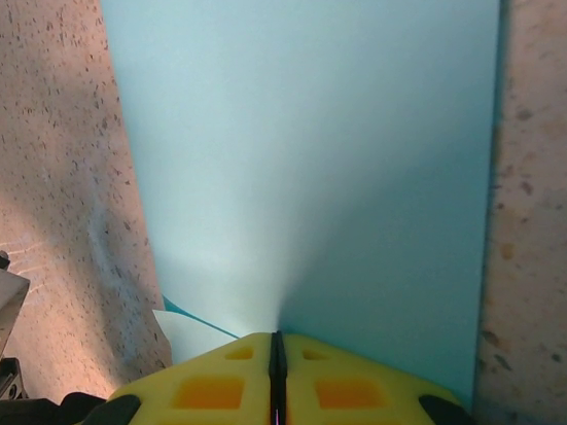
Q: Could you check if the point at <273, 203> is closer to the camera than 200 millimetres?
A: yes
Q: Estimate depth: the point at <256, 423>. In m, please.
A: 0.056 metres
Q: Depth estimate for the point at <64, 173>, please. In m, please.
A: 0.169 metres
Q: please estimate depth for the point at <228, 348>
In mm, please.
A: 80 millimetres
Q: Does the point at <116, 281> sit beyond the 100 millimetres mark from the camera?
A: yes
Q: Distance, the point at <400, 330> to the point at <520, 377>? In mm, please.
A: 18 millimetres
